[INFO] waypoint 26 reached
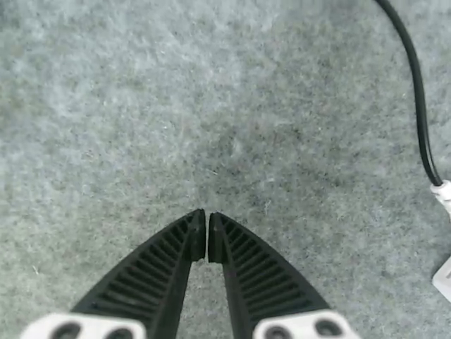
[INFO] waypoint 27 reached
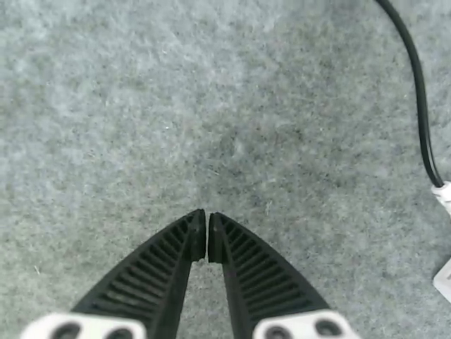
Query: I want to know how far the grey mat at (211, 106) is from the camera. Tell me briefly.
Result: About 14.2 cm.
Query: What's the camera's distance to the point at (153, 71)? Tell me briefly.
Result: 14.0 cm.
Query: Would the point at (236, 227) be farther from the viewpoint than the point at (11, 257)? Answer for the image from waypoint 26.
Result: no
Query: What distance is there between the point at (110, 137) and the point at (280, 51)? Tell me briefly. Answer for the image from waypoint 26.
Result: Looks like 8.4 cm.
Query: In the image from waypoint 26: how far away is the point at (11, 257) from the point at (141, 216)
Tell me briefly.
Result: My estimate is 5.9 cm.
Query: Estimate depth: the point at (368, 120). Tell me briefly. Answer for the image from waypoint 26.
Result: Looks like 14.8 cm.
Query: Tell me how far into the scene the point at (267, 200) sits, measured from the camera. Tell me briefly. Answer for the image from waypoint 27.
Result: Roughly 14.7 cm from the viewpoint.
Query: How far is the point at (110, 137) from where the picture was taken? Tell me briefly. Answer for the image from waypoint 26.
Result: Roughly 14.0 cm.
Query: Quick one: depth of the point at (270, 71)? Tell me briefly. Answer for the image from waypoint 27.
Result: The point at (270, 71) sits about 14.3 cm away.
